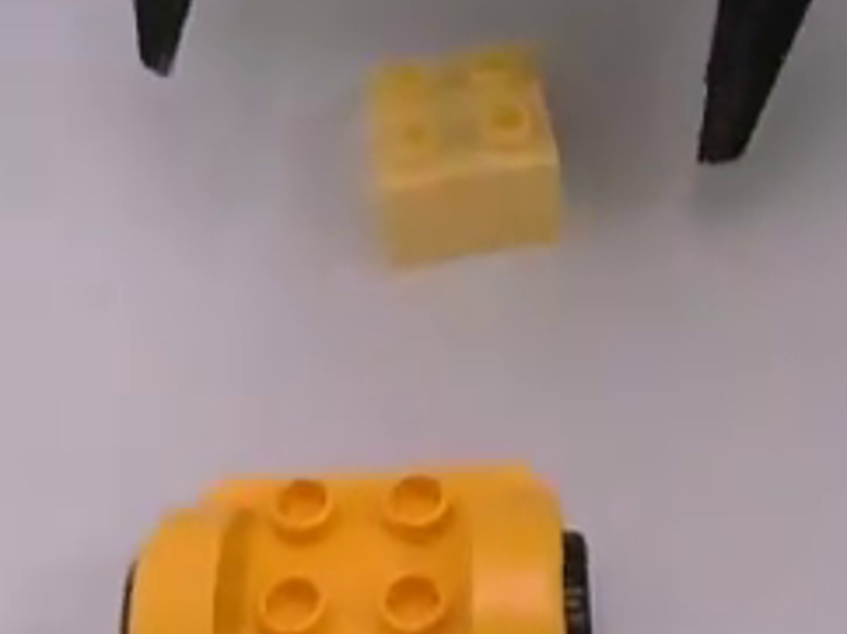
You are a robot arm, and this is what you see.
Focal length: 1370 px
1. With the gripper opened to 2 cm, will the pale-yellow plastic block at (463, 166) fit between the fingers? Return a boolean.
False
